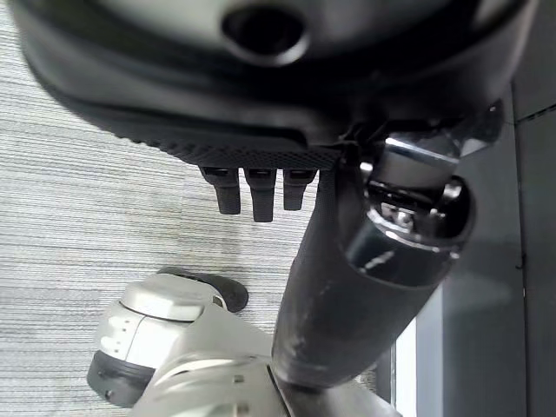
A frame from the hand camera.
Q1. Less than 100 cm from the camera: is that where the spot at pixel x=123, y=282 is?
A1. Yes

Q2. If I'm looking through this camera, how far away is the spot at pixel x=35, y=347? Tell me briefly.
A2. The z-distance from the camera to the spot at pixel x=35, y=347 is 46.9 cm.

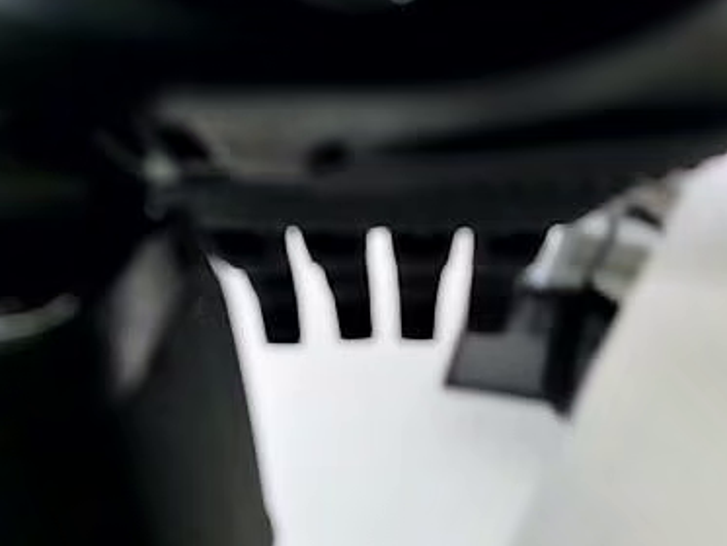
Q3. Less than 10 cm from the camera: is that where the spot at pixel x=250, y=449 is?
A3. Yes

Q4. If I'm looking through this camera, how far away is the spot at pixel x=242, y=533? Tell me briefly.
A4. The z-distance from the camera to the spot at pixel x=242, y=533 is 7.9 cm.

